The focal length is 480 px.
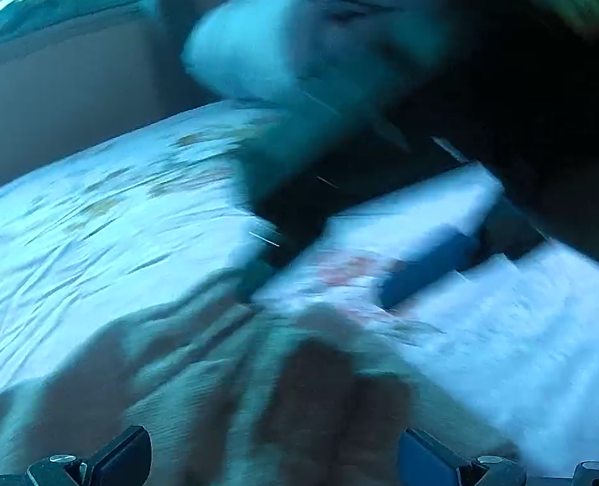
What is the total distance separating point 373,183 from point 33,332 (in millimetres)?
400

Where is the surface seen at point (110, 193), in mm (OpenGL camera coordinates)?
(-309, 89, -746)

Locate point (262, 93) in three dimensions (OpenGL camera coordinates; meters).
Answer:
(-0.083, 0.356, -1.092)

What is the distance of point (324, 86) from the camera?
4.77 inches

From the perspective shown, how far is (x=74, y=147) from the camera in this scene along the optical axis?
1556 mm

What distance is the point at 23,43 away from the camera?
4.483 feet

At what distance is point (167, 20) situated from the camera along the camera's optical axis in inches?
62.83

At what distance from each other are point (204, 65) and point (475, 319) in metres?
1.125

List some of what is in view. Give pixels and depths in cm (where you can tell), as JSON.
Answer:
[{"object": "flowered bed sheet", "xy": [18, 248], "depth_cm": 61.7}, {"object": "beige pants", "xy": [211, 389]}]

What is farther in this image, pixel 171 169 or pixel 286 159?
pixel 171 169

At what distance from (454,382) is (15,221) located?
78.0 cm

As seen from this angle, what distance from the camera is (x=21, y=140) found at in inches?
56.31

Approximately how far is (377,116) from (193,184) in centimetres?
58.5

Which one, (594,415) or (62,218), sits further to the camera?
(62,218)

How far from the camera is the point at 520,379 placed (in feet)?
0.856

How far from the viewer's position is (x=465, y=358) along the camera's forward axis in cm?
28.8

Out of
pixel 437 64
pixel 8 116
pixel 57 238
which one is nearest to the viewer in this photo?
pixel 437 64

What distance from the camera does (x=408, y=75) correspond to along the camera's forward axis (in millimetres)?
114
